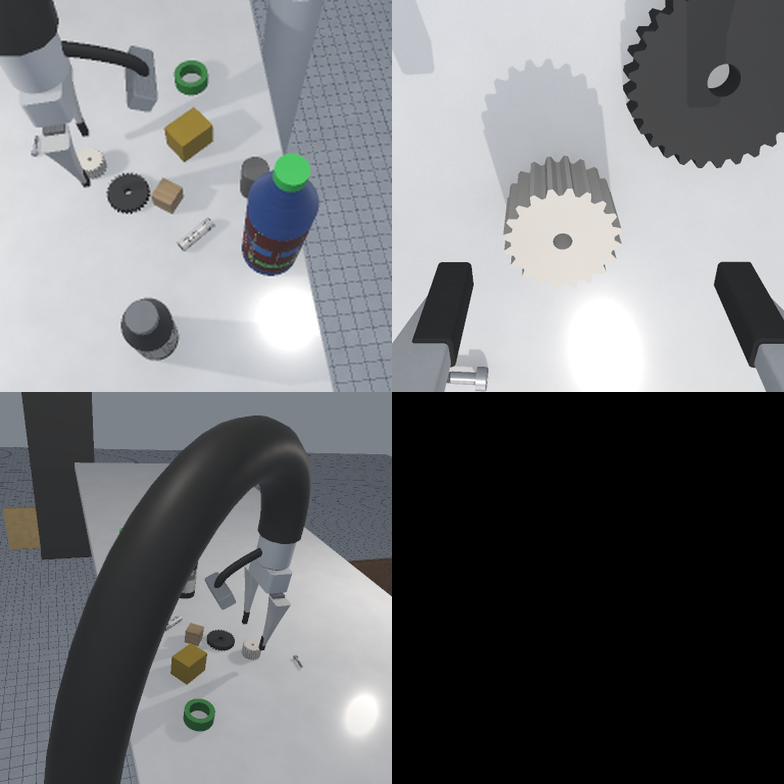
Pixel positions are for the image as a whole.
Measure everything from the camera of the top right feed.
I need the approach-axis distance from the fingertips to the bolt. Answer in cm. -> 3.0cm.
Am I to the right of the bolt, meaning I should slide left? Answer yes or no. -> Yes.
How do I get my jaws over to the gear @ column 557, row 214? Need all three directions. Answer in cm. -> Left 1.0cm / up 1.0cm / forward 1.6cm.
